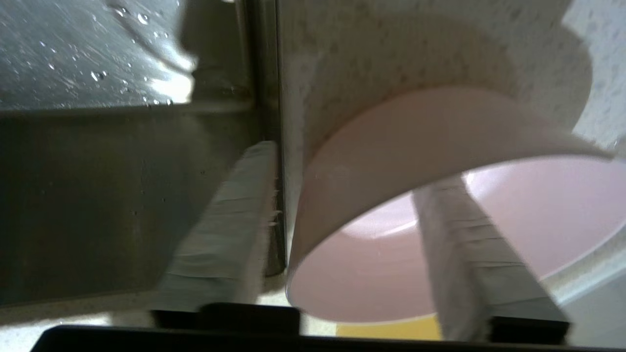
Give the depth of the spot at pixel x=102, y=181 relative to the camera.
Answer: 11.6 inches
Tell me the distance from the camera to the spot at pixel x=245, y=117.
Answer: 13.5 inches
